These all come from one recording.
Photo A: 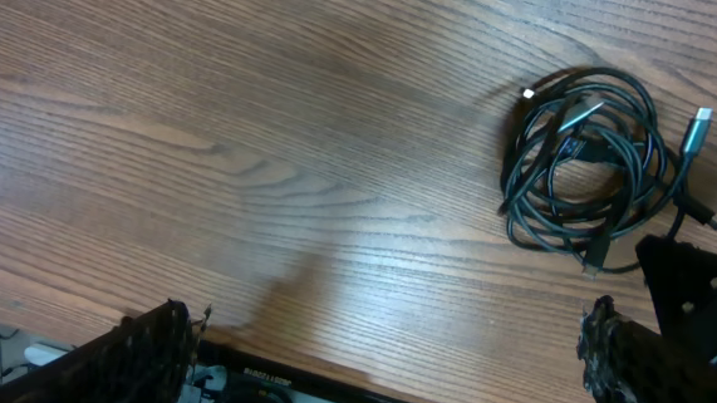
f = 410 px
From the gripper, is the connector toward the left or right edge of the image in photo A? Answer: Right.
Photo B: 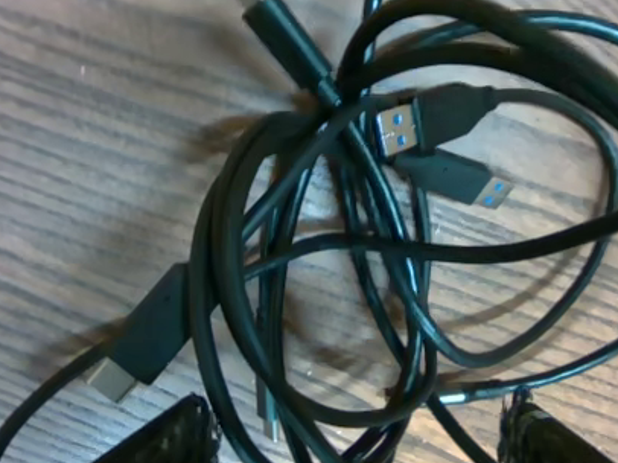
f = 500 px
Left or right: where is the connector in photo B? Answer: Right.
